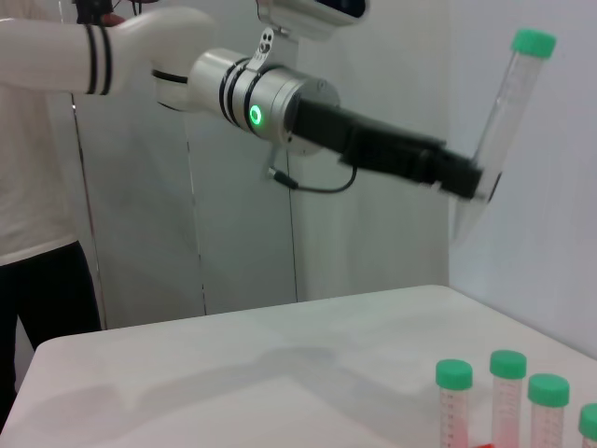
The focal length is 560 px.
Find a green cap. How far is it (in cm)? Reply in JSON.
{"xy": [548, 389], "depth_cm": 32.8}
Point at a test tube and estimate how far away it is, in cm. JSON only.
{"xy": [452, 372], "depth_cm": 34.7}
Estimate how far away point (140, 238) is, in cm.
211.2
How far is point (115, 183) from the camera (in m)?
2.054
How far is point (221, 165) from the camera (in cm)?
211.3
